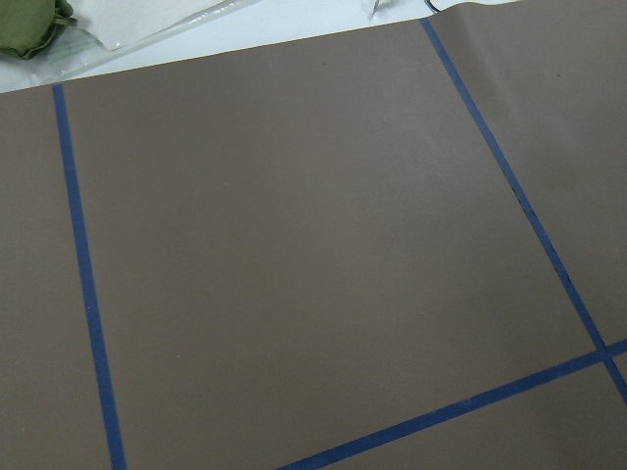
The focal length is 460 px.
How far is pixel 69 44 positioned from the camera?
23.01 inches

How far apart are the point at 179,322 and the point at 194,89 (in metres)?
0.237

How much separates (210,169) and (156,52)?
0.849ft

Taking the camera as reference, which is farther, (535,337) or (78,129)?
(78,129)

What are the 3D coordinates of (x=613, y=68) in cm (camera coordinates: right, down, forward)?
(34.7, -19.7, 52.4)

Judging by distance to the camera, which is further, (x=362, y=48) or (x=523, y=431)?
(x=362, y=48)

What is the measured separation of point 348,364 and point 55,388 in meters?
0.226

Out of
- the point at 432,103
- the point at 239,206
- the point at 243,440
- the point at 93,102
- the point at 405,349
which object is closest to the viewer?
the point at 243,440

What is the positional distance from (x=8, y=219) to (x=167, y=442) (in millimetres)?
234

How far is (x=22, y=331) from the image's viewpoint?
0.358 metres

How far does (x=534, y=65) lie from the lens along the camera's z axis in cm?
51.4

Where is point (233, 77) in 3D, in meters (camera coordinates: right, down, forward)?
(-0.083, -0.165, 0.471)

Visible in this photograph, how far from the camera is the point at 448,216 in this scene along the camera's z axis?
43.0cm

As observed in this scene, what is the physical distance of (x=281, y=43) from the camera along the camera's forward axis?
49.5 cm

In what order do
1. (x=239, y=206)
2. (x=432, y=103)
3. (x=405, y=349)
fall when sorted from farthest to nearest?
(x=432, y=103), (x=239, y=206), (x=405, y=349)

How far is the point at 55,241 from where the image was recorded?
388 mm

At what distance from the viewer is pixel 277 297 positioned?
38.7cm

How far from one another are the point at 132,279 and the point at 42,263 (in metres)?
0.076

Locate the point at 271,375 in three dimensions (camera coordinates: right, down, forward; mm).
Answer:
(-33, 109, 361)

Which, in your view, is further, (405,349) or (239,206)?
(239,206)

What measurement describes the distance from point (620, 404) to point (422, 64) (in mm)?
377

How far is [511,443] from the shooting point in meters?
0.358

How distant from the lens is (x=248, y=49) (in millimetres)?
488
